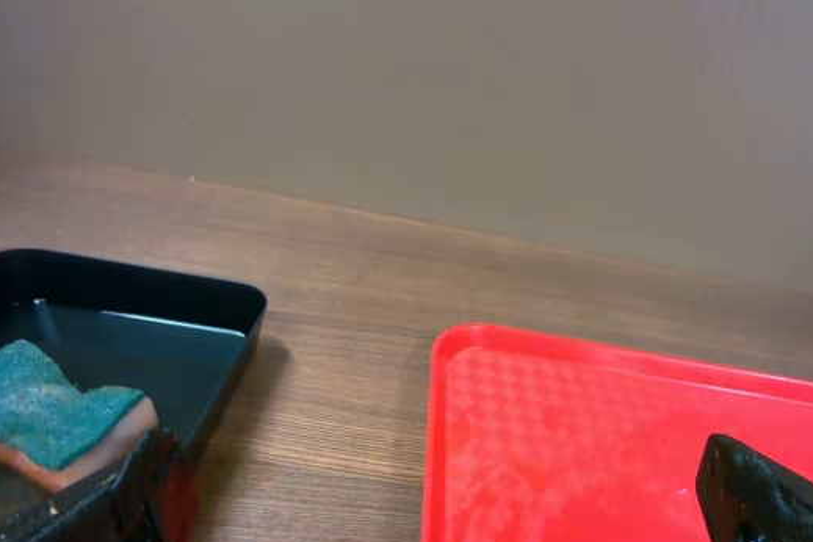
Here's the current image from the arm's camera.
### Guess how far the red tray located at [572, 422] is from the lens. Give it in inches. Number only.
14.2

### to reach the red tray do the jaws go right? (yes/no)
Yes.

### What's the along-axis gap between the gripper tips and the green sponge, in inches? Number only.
4.9

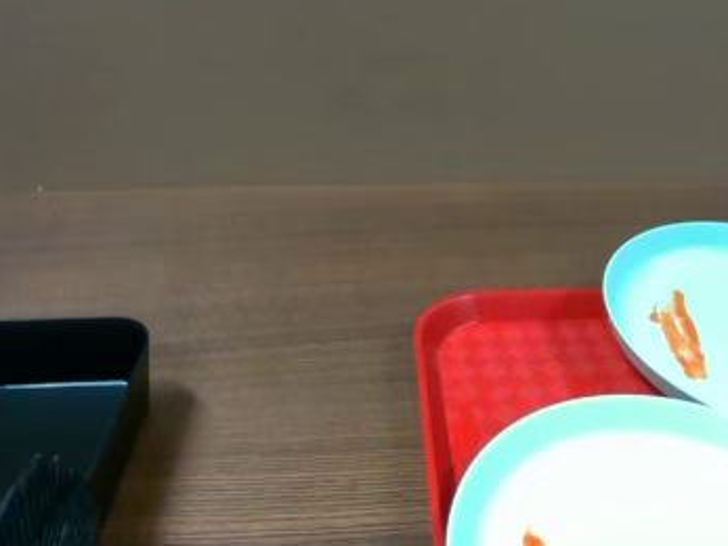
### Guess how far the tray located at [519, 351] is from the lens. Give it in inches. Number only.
15.6

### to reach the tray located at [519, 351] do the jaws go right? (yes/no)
Yes.

